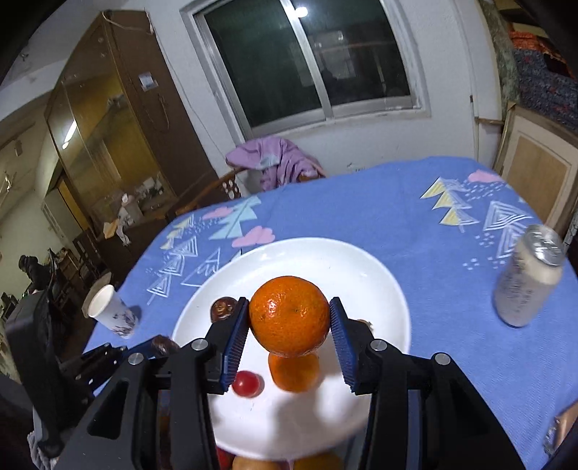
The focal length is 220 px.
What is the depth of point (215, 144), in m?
1.256
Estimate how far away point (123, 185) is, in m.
1.255
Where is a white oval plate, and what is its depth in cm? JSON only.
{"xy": [280, 424], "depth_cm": 14.8}
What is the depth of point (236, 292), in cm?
28.6
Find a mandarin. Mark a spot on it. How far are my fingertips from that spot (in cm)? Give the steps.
Where the fingertips would meet: pixel (292, 307), depth: about 12.9 cm
Mandarin: pixel (288, 309), depth: about 10.6 cm
Ahead = object depth - fingertip depth = 10.6 - 12.9 = -2.3 cm
Right of the fingertips: about -0.2 cm
Down from the fingertips: about -0.6 cm
Total distance = sqrt(ahead^2 + right^2 + down^2) = sqrt((-2.3)^2 + (-0.2)^2 + (-0.6)^2) = 2.4 cm
